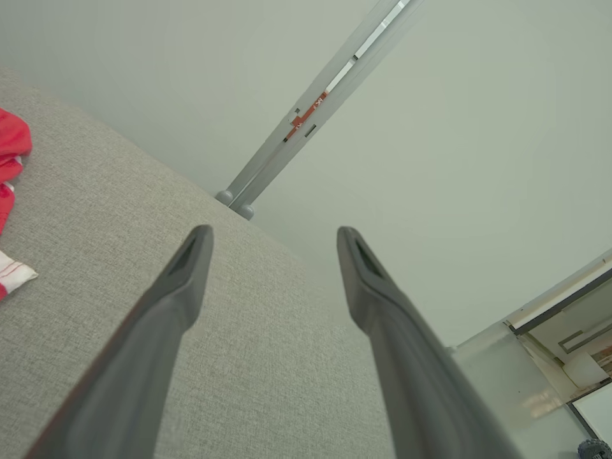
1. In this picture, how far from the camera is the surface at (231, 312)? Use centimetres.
~29.3 centimetres
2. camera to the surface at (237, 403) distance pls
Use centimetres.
~23.5 centimetres
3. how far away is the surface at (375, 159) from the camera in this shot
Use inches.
~30.4 inches
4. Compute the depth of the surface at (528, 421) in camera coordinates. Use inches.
~92.8 inches
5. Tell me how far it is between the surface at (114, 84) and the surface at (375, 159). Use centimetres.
~60.8 centimetres
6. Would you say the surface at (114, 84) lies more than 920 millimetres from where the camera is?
No
